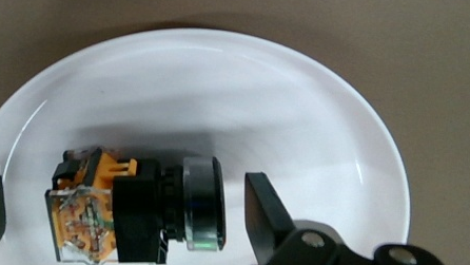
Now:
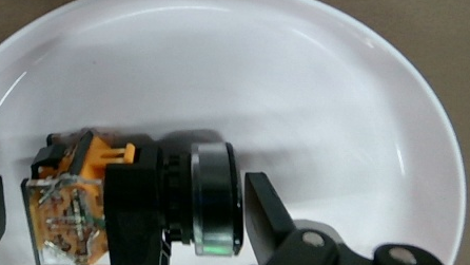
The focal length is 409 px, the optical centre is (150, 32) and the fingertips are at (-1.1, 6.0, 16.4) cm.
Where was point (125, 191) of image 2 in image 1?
[129, 199]
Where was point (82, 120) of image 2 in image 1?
[92, 138]
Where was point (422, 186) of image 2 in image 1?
[375, 189]
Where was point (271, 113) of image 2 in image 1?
[248, 130]
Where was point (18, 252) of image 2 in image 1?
[39, 251]
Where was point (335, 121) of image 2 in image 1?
[302, 137]
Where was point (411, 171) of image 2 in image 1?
[366, 178]
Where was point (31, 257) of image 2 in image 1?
[52, 253]
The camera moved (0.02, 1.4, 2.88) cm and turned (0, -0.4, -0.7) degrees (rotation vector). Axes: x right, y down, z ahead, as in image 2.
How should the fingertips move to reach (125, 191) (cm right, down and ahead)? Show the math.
Same point in image 1: (129, 199)
Lens distortion: small
Corrected for the turn = (129, 199) rotated by (0, 0.4, 0.7) degrees = (130, 199)
Disparity in y = 199 - 191 = 8 px, too small to triangulate
Depth by eye ≈ 12.5 cm
Right of the camera = (x - centre x) * depth / focal length = (125 - 150) * 12.5 / 409 = -0.8 cm
Down from the camera = (y - centre y) * depth / focal length = (191 - 32) * 12.5 / 409 = 4.9 cm
From the fingertips = (right, down, depth) - fingertips = (-0.8, 4.9, 12.5) - (-1.1, 6.0, 16.4) = (0.3, -1.1, -3.9) cm
Would closing now pinch that exact spot? maybe
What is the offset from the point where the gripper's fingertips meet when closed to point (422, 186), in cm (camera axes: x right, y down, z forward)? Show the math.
Same point in image 1: (375, 189)
Lens distortion: small
Corrected for the turn = (375, 189) rotated by (0, 0.4, 0.7) degrees = (377, 192)
Disparity in x = 377 - 422 = -45 px
Pixels from centre = 377 - 150 = 227 px
Depth = (focal length * move right - pixels from centre * move ahead) / disparity = (409 * 0.02 - 227 * 2.88) / (-45) = (8.18 - 653.76) / (-45) = -645.58 / (-45) = 14.3 cm
Right of the camera = (x - centre x) * depth / focal length = (422 - 150) * 14.3 / 409 = 9.5 cm
Down from the camera = (y - centre y) * depth / focal length = (186 - 32) * 14.3 / 409 = 5.4 cm
From the fingertips = (right, down, depth) - fingertips = (9.5, 5.4, 14.3) - (-1.1, 6.0, 16.4) = (10.6, -0.6, -2.1) cm
Would closing now pinch that exact spot? no
